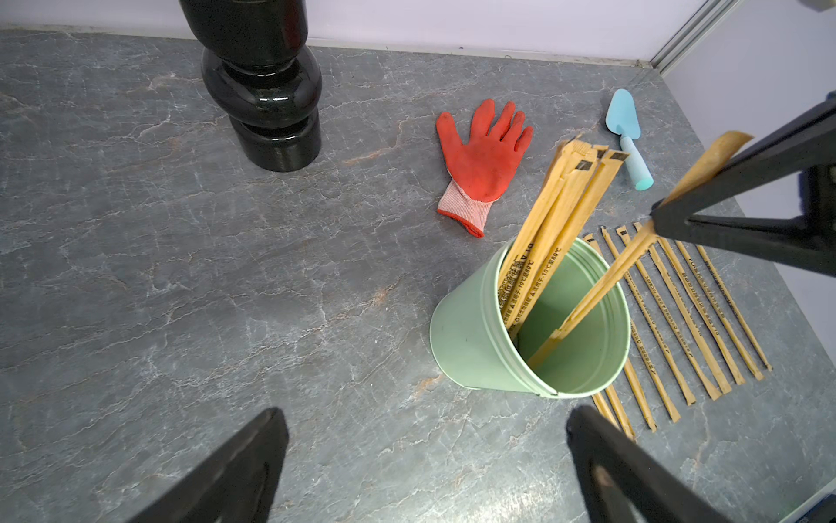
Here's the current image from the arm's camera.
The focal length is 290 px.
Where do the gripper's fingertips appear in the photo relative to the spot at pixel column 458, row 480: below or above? Above.
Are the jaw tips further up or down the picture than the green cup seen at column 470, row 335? Down.
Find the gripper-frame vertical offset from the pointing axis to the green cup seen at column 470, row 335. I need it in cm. 5.8cm down.
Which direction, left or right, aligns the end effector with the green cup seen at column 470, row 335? Right.
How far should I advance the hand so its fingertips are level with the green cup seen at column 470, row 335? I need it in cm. 10.8cm.
